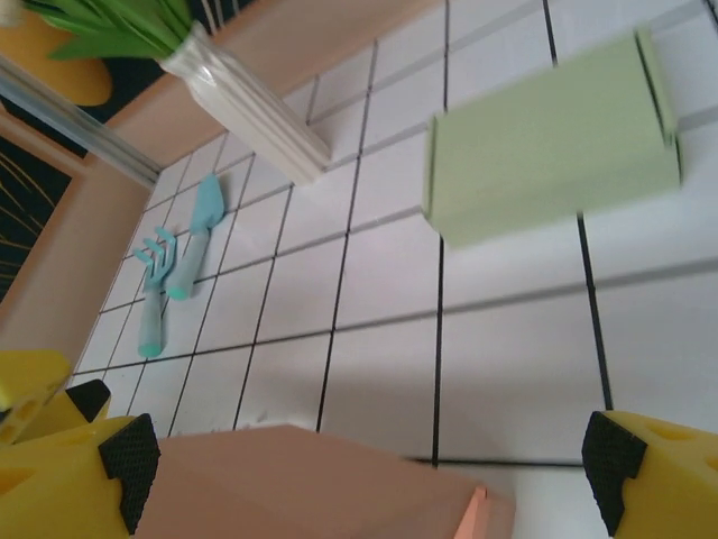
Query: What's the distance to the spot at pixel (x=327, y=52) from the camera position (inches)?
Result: 24.5
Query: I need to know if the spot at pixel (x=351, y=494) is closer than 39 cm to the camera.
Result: yes
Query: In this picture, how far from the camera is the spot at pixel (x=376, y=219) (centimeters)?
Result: 40.7
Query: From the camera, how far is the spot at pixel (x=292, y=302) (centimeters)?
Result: 42.5
